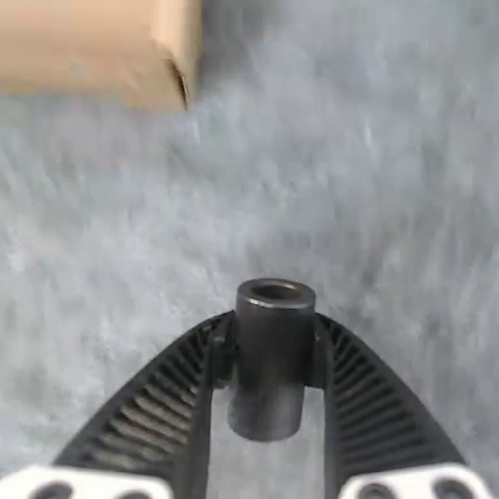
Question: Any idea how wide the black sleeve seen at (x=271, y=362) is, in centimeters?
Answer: Width-wise, the black sleeve seen at (x=271, y=362) comes in at 2.0 cm.

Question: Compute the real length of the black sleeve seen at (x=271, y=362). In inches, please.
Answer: Taking its longest dimension, the black sleeve seen at (x=271, y=362) measures about 1.5 in.

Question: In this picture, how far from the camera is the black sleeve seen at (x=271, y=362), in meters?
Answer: The black sleeve seen at (x=271, y=362) lies at roughly 0.112 m from the camera.

